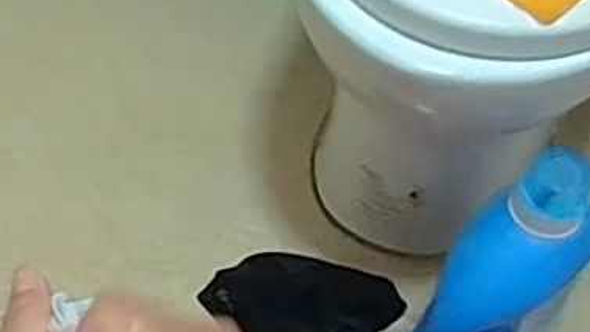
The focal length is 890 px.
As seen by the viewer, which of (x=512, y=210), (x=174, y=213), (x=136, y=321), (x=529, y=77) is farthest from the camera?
(x=174, y=213)

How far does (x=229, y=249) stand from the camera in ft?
3.324

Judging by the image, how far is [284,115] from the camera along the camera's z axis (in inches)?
41.52

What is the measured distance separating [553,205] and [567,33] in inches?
5.97

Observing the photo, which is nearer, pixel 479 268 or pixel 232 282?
pixel 479 268

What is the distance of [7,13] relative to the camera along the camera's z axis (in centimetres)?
119.2

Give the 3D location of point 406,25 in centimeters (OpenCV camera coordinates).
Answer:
(8.3, -10.5, 67.1)

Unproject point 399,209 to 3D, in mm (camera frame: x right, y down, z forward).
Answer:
(112, 46, 960)

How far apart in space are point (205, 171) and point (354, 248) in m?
0.199

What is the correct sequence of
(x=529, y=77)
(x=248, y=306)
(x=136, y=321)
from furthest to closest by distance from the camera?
(x=248, y=306) → (x=529, y=77) → (x=136, y=321)

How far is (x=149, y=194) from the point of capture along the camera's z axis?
40.68 inches

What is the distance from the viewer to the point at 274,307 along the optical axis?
0.937 m

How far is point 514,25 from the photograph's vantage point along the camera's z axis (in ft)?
2.109

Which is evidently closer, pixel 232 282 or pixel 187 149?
pixel 232 282

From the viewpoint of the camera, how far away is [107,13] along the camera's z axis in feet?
4.071

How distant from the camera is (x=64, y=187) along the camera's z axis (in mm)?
1034

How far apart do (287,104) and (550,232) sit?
0.411 metres

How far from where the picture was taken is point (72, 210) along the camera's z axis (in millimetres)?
1014

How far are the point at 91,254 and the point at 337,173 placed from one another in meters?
0.293

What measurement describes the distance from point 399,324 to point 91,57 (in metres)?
0.572

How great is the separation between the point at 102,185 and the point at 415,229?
1.203 ft

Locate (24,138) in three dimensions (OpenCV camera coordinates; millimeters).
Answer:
(-336, -34, 1079)
